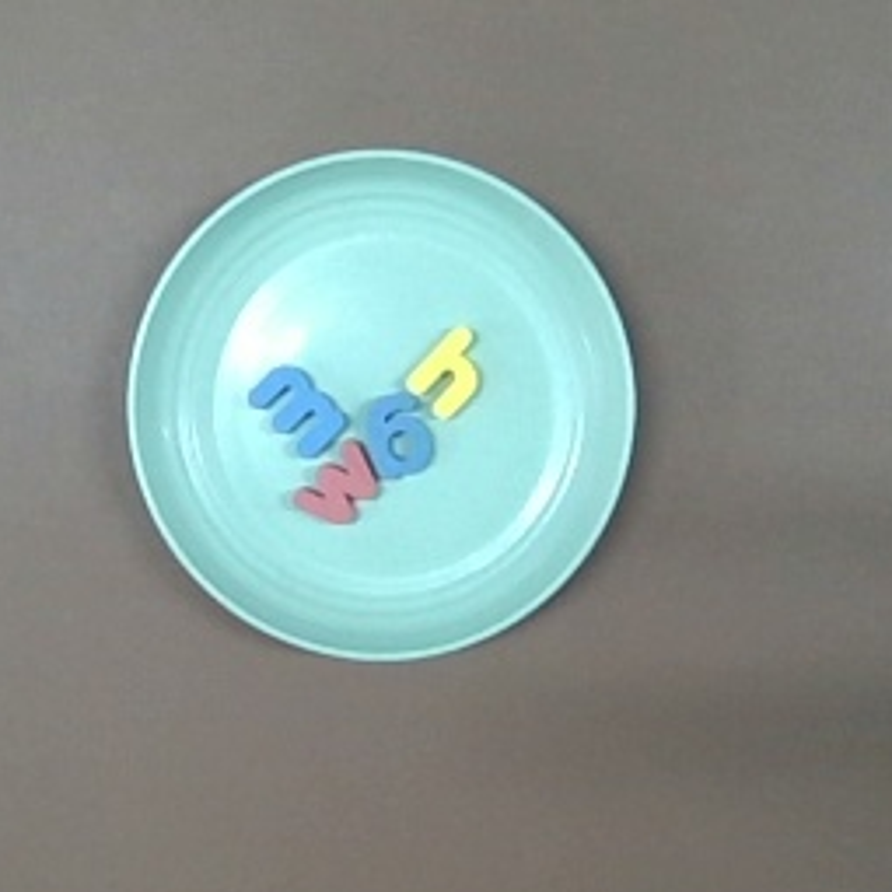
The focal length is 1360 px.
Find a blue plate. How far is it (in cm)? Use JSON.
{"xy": [459, 480], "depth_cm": 55.6}
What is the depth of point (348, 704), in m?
0.576
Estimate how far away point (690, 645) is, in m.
0.570
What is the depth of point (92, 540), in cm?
56.8
